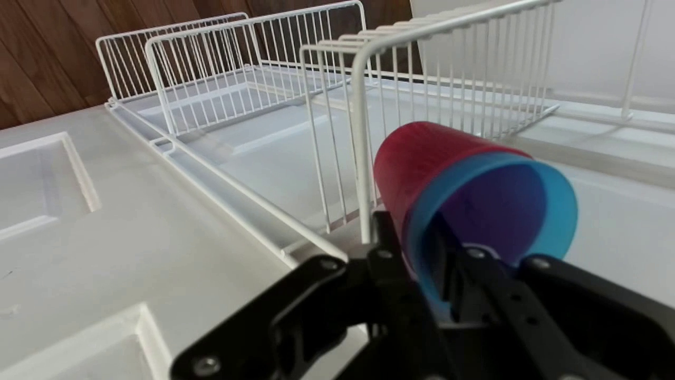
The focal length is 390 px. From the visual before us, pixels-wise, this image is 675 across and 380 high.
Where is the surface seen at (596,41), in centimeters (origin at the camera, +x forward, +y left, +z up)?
(81.2, -53.7, 31.6)

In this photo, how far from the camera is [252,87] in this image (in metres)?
0.71

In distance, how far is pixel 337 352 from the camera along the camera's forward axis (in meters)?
0.19

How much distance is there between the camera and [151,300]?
255mm

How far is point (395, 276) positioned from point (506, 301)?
1.15 inches

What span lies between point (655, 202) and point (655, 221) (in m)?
0.02

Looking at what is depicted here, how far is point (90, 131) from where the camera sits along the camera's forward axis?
68.0cm

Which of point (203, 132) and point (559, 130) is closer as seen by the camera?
point (559, 130)

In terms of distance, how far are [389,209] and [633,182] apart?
7.74 inches

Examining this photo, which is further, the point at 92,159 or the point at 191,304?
the point at 92,159

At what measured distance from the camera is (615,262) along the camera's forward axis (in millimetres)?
212

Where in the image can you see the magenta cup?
(417, 153)

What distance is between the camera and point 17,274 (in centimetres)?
32.1

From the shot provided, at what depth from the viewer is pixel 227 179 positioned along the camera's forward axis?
15.53 inches

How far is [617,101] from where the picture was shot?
34.1 cm

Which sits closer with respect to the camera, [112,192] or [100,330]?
[100,330]

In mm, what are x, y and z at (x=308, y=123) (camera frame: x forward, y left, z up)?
(501, 42, 90)

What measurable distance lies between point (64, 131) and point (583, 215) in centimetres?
81.5
